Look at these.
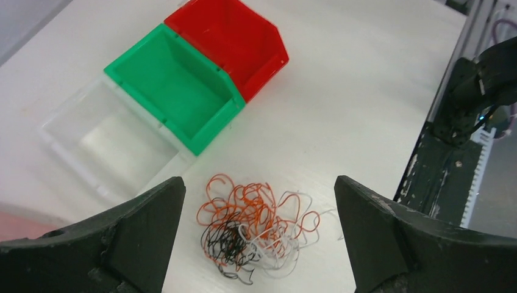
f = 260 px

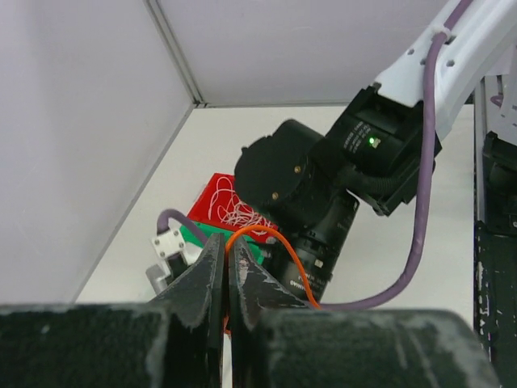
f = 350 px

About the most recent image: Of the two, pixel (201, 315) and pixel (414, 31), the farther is pixel (414, 31).
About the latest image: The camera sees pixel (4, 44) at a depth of 22 inches.
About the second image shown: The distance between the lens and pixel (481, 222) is 23 inches.
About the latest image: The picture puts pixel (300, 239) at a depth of 11 inches.
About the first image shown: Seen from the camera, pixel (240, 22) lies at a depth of 18 inches.
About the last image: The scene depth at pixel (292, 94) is 39 inches.
